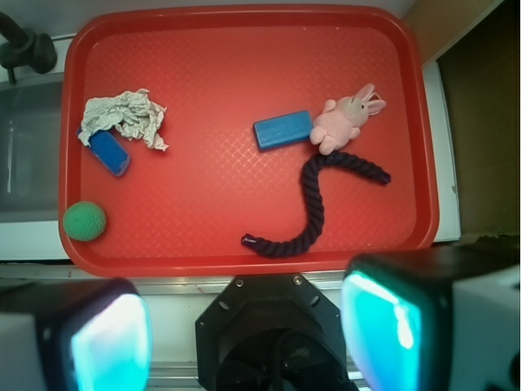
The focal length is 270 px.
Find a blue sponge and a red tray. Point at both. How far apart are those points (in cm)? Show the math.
Blue sponge: at (109, 152), depth: about 30.9 cm
Red tray: at (244, 253), depth: about 31.3 cm
Difference in the image plane: about 19.7 cm
Depth difference = 31.3 - 30.9 = 0.4 cm
Straight-line distance = sqrt(difference in the image plane^2 + depth difference^2) = sqrt(19.7^2 + 0.4^2) = 19.7 cm
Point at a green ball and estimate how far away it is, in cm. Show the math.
Position in the image: (84, 221)
Opposite edges: (63, 221), (106, 221)
Size in the image = 106 - 63 = 43 px
True size: about 4.7 cm
Depth = focal length * true size / size in the image = 270 * 4.7 / 43 = 29.5 cm
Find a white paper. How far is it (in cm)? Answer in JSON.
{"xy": [124, 115], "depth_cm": 31.2}
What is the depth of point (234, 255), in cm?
31.3
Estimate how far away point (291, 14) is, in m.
0.321
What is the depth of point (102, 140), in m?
0.310
